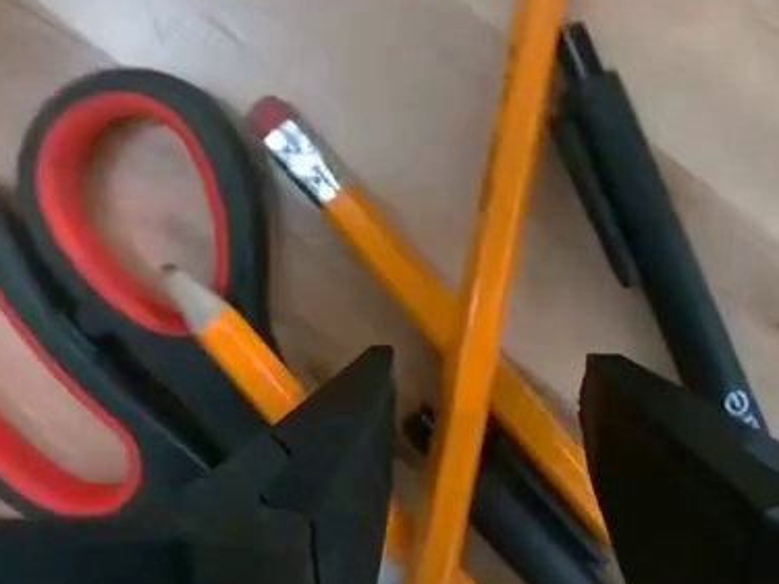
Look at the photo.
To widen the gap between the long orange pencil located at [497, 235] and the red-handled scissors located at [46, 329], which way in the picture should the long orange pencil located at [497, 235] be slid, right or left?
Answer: right
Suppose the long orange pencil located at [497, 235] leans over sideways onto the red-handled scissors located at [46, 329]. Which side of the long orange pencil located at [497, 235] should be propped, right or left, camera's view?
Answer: left
